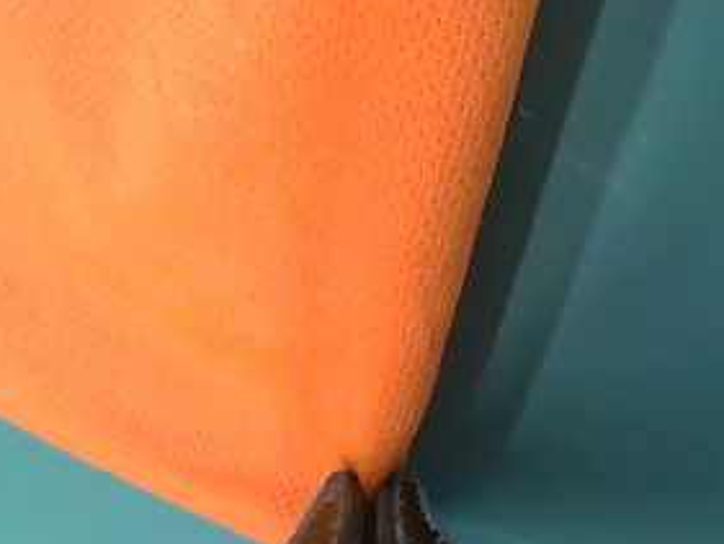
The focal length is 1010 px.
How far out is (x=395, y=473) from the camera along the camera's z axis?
0.463 feet

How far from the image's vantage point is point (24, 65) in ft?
0.480

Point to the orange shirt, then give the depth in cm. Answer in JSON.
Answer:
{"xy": [362, 465], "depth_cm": 14.0}

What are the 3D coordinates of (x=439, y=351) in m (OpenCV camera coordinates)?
(0.010, 0.011, 0.133)

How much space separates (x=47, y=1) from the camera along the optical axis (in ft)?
0.462

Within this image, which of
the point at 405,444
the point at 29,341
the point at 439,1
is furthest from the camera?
the point at 29,341

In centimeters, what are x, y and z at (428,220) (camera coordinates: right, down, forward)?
(0.8, -0.6, 12.4)

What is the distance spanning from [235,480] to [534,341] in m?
0.052

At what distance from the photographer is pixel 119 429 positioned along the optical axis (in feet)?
0.529

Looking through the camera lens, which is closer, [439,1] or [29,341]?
[439,1]

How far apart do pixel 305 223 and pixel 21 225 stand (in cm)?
5.1

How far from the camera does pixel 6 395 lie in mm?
173

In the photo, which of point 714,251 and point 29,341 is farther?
point 29,341

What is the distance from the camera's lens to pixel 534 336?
130mm

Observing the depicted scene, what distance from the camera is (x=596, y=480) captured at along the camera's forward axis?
132mm

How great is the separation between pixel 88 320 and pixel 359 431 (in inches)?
1.87

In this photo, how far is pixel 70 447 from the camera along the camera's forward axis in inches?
6.67

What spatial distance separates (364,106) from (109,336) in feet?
0.192
